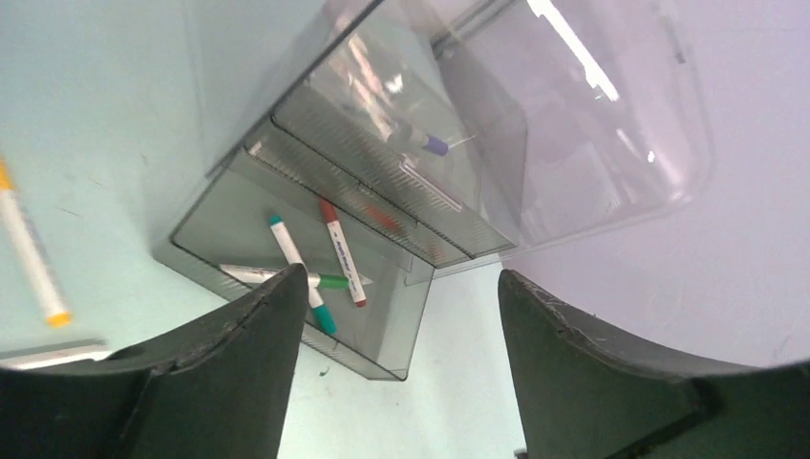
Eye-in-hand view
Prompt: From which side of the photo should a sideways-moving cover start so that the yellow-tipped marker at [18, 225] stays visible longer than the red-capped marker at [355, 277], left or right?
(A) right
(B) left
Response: A

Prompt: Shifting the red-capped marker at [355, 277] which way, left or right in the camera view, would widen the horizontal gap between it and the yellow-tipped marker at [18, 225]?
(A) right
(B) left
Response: A

